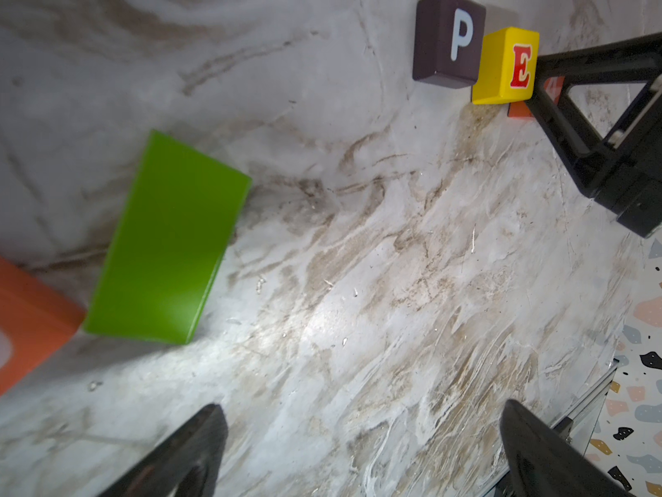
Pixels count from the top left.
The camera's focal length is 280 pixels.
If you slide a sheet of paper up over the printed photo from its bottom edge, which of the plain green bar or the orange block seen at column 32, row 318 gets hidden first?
The orange block
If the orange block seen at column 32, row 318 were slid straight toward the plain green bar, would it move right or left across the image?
Right
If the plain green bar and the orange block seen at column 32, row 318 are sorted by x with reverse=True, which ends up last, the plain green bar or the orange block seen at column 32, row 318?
The orange block
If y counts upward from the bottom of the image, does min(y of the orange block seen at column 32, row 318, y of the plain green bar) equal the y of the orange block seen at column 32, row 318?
Yes
